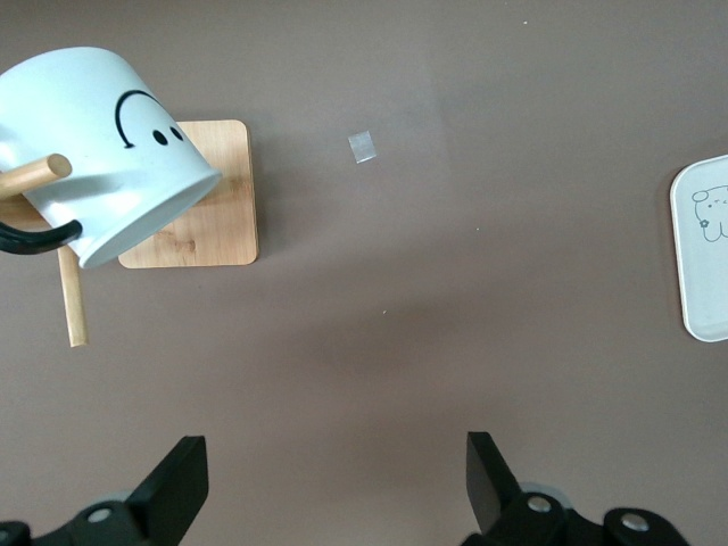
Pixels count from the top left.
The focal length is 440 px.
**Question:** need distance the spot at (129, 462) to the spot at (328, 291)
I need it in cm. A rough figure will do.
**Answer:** Looks like 35 cm.

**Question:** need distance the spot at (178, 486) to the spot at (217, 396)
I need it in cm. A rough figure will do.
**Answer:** Looks like 45 cm.

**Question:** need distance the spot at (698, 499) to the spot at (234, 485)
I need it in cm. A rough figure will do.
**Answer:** Looks like 62 cm.

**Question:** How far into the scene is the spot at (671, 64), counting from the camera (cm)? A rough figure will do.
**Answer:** The depth is 48 cm.

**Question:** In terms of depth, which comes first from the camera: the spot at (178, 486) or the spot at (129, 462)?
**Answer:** The spot at (178, 486), by the look of it.

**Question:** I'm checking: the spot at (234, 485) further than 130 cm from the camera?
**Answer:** nope

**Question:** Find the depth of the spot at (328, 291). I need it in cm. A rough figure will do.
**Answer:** Depth: 53 cm.

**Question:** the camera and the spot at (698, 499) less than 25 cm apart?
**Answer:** nope

